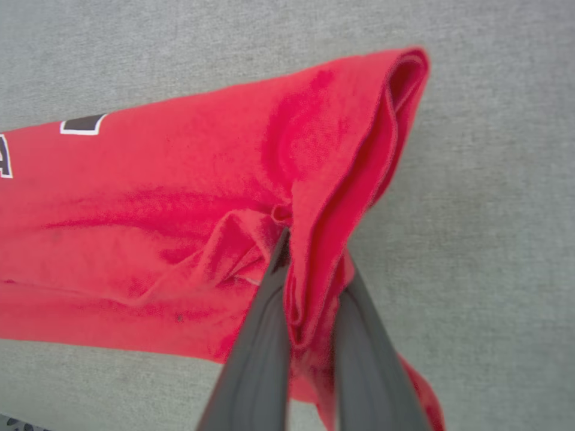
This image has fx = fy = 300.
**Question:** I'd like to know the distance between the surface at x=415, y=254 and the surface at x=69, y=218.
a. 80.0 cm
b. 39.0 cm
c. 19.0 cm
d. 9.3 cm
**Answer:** c. 19.0 cm

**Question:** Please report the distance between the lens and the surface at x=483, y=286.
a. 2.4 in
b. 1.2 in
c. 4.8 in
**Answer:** c. 4.8 in

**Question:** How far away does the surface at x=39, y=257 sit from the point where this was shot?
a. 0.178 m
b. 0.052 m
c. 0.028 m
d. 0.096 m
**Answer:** a. 0.178 m

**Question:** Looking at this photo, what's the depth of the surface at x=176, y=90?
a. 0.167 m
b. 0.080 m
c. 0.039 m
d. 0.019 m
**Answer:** a. 0.167 m

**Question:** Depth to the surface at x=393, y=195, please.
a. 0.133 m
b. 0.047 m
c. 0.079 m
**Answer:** a. 0.133 m

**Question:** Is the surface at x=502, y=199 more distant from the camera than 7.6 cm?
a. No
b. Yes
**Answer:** b. Yes

